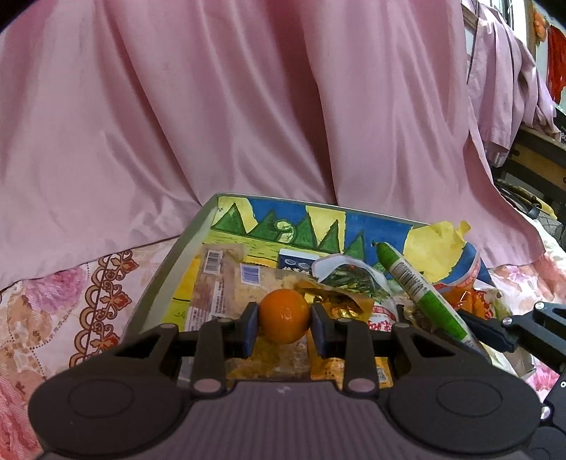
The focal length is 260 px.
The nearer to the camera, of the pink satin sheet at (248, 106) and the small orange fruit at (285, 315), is the small orange fruit.
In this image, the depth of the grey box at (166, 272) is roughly 22.1 cm.
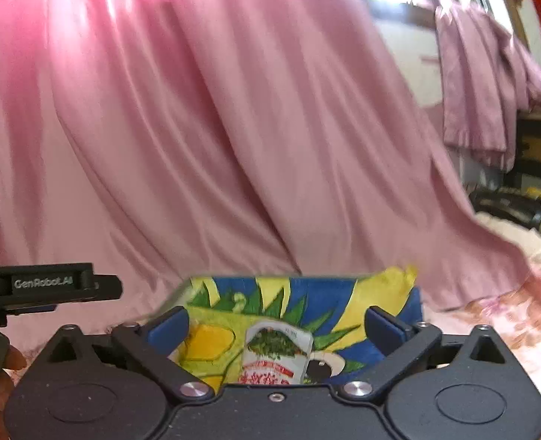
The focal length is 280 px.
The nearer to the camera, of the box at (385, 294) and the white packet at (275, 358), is the white packet.
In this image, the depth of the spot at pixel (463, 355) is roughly 6.0 cm.
